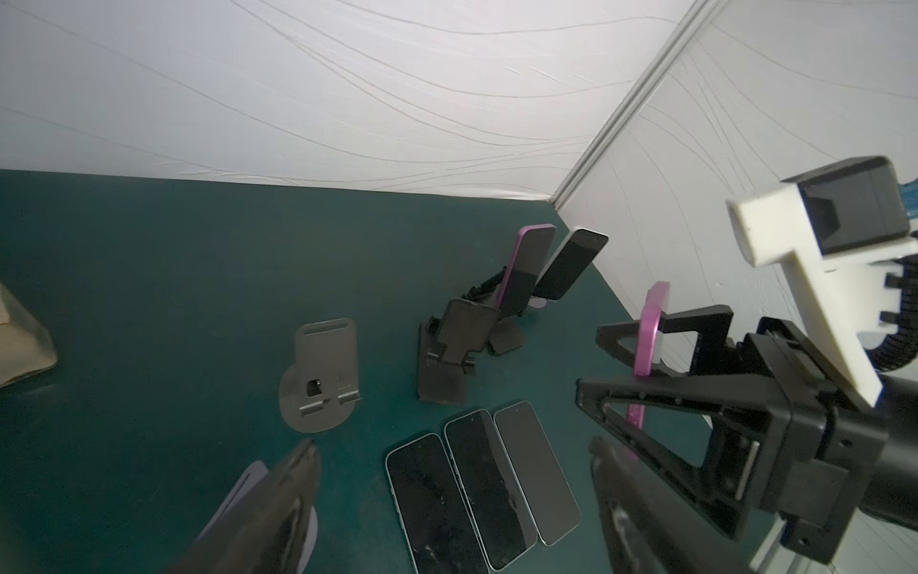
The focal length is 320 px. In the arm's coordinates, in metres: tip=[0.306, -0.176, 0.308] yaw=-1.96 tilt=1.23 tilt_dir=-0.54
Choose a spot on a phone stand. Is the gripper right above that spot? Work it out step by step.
Phone stand: pixel (454, 336)
Where the gripper would land: (325, 546)
Gap right in the picture ≈ 0.099 m
Gap up in the picture ≈ 0.191 m
Picture right, in the arm's axes = (cos(yaw), sin(yaw)) = (cos(-1.96), sin(-1.96)) = (-0.379, -0.925)
Picture up, in the arm's axes = (-sin(yaw), cos(yaw)) = (0.925, -0.379)
Move = gap right × picture right + gap up × picture up = 0.099 × (-0.379, -0.925) + 0.191 × (0.925, -0.379) = (0.139, -0.164) m
New position = tip + move = (0.306, -0.176) + (0.139, -0.164) = (0.445, -0.340) m
Distance to move = √(0.139² + (-0.164)²) = 0.215 m
Lined up (within 0.02 m)? 0.215 ≥ 0.02, so no
